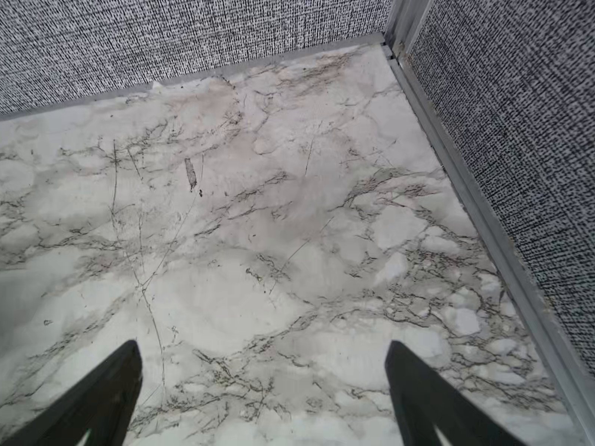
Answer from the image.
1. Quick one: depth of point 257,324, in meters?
Approximately 0.240 meters
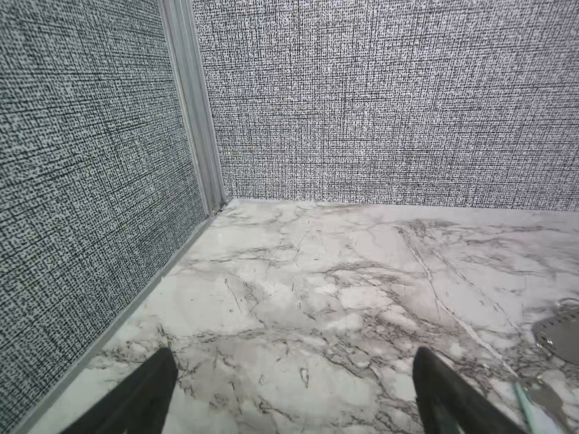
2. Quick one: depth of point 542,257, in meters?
Approximately 0.328 meters
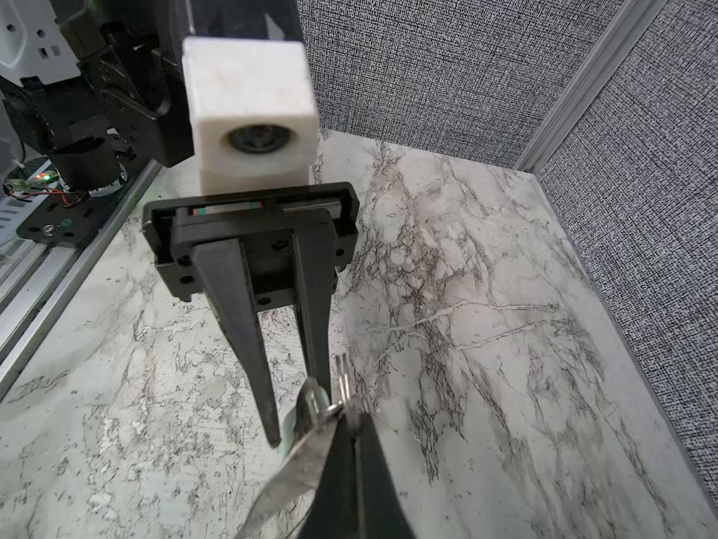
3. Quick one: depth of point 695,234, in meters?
Approximately 0.411 meters
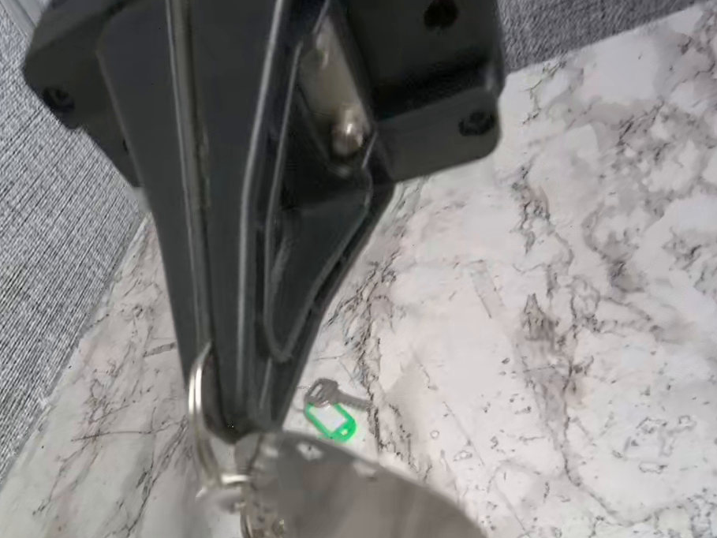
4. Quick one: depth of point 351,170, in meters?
Approximately 0.128 meters
